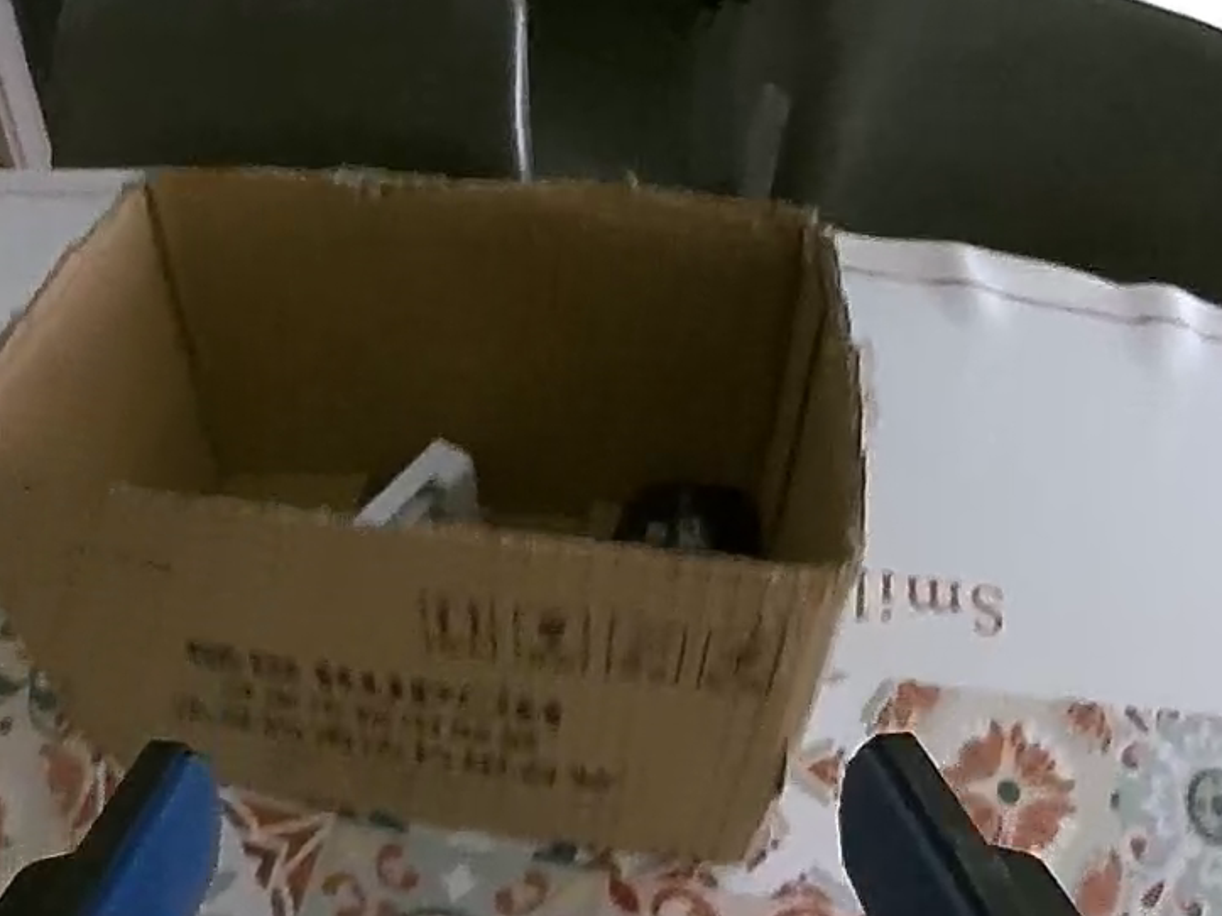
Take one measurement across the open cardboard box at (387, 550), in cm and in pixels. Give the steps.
Real size ≈ 20.6 cm
Edge pixels: (350, 811), (441, 179)
Size in pixels = √((441 - 350)² + (811 - 179)²) = 639 px
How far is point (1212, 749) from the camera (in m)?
0.333
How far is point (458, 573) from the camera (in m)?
0.226
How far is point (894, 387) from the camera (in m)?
0.478
